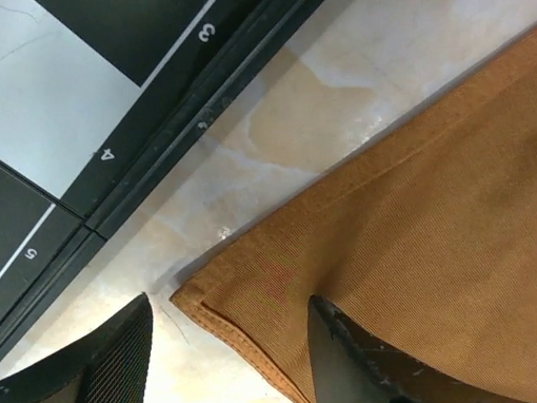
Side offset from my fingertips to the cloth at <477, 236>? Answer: 0.076 metres right.
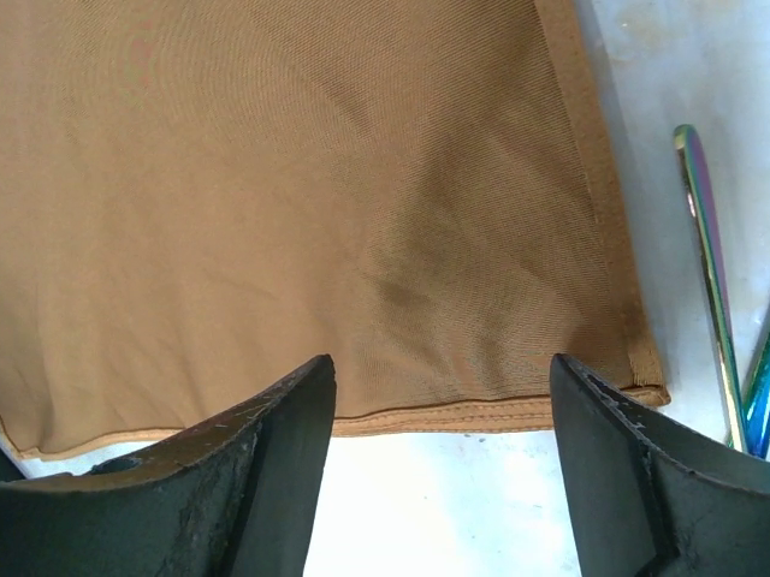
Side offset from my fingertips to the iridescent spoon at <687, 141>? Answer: 0.055 metres right.
